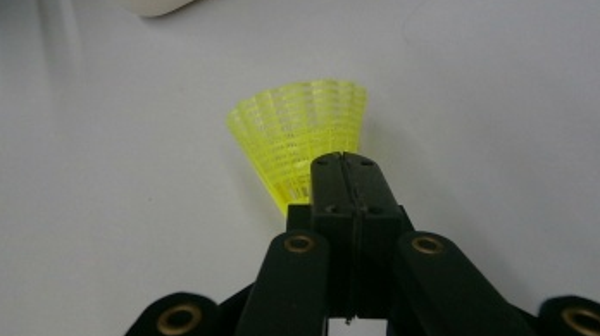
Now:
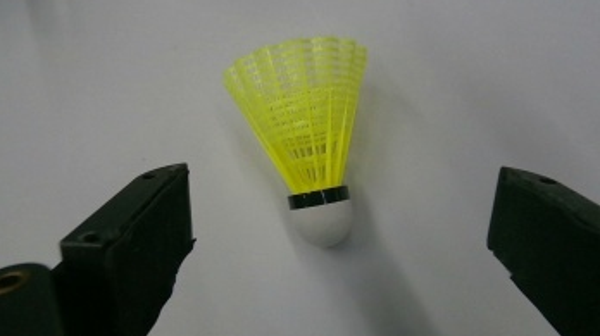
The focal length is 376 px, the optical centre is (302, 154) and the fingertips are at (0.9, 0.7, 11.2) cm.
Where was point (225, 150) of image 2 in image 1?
[229, 190]
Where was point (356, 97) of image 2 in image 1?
[356, 136]
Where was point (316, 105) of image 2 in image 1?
[316, 146]
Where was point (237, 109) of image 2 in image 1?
[241, 149]
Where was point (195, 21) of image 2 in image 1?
[202, 65]
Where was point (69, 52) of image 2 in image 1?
[82, 96]
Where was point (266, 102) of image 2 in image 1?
[268, 143]
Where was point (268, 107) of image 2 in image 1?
[269, 148]
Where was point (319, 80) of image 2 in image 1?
[319, 121]
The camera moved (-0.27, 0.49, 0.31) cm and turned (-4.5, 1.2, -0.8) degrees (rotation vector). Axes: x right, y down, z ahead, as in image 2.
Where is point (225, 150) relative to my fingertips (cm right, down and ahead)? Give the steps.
Match in image 1: (229, 190)
Lens distortion: small
With the camera's turn undone = (229, 190) rotated by (4.5, -1.2, 0.8) degrees = (221, 159)
Parallax in y = 159 - 150 = 9 px, too small to triangulate
Depth ~ 19.7 cm
Right of the camera = (x - centre x) * depth / focal length = (225 - 302) * 19.7 / 376 = -4.0 cm
Down from the camera = (y - centre y) * depth / focal length = (150 - 154) * 19.7 / 376 = -0.2 cm
Offset = (right, down, depth) - fingertips = (-4.0, -0.2, 19.7) - (0.9, 0.7, 11.2) = (-4.9, -0.9, 8.5) cm
Between the fingers? no
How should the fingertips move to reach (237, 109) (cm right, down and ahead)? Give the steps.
Match in image 1: (241, 149)
Lens distortion: small
With the camera's turn undone = (241, 149) rotated by (4.5, -1.2, 0.8) degrees = (233, 118)
Parallax in y = 118 - 109 = 9 px, too small to triangulate
Depth ~ 20.5 cm
Right of the camera = (x - centre x) * depth / focal length = (237 - 302) * 20.5 / 376 = -3.5 cm
Down from the camera = (y - centre y) * depth / focal length = (109 - 154) * 20.5 / 376 = -2.5 cm
Offset = (right, down, depth) - fingertips = (-3.5, -2.5, 20.5) - (0.9, 0.7, 11.2) = (-4.4, -3.2, 9.3) cm
Between the fingers? no
